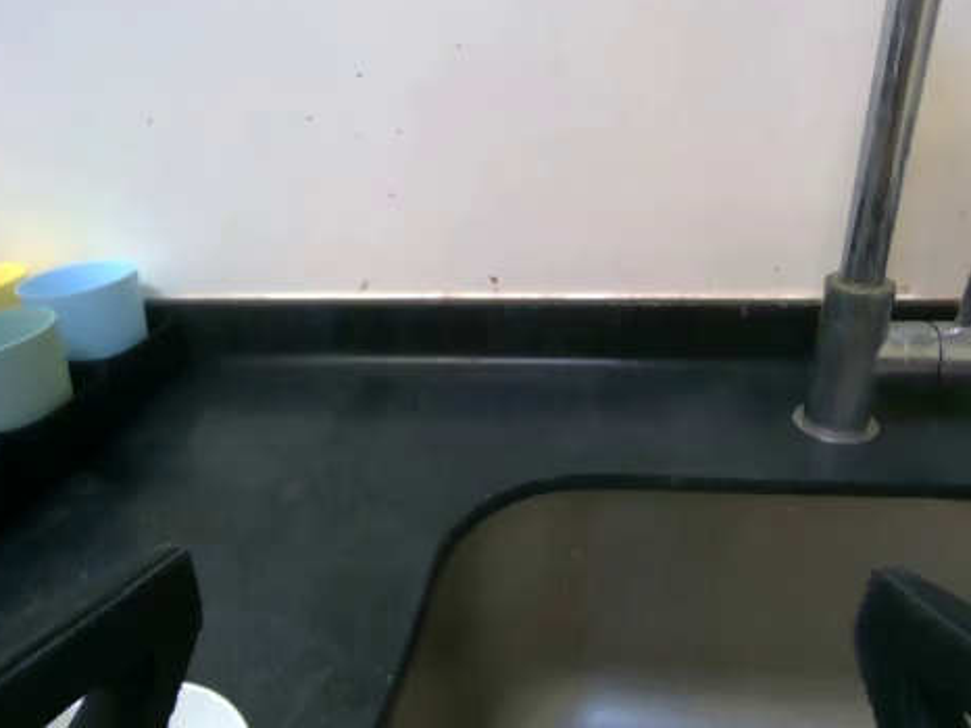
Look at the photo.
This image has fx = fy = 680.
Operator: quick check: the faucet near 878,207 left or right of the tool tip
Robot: Right.
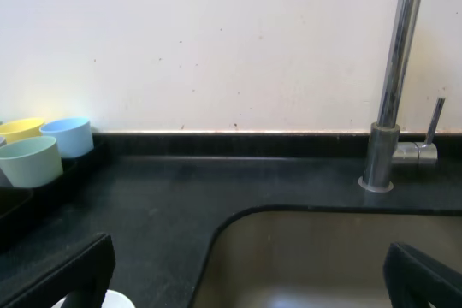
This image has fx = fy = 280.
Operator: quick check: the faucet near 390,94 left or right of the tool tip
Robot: Right.
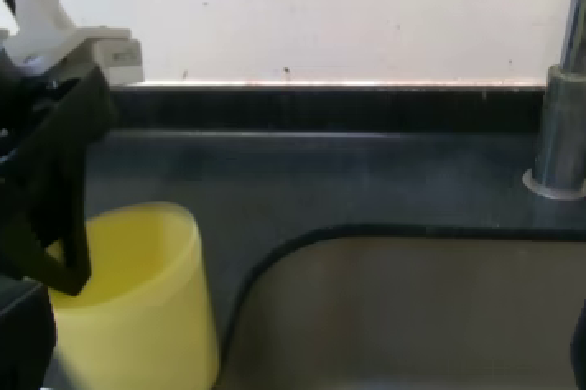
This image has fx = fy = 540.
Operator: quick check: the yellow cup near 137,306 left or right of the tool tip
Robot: Left.
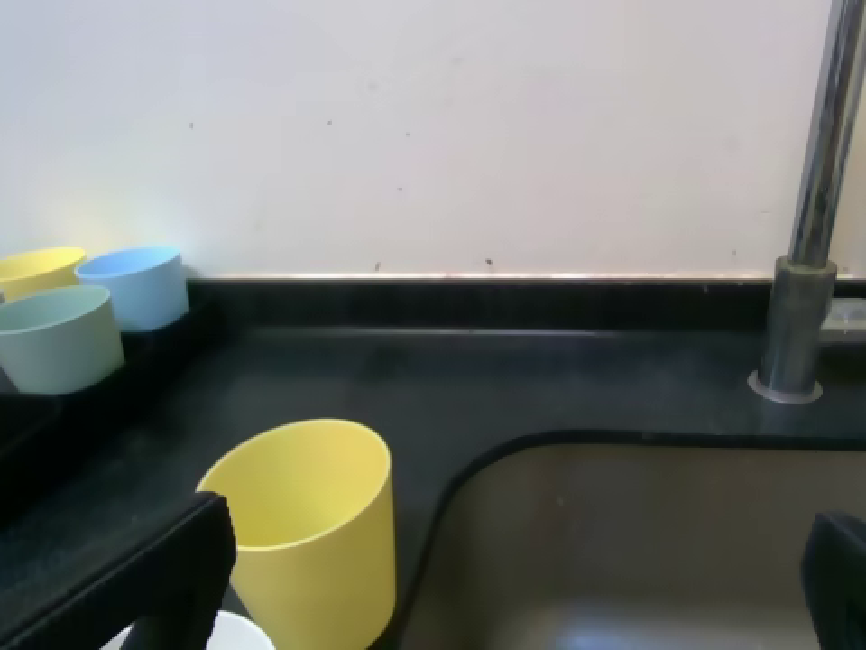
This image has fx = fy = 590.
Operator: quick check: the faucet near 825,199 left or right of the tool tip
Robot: Right.
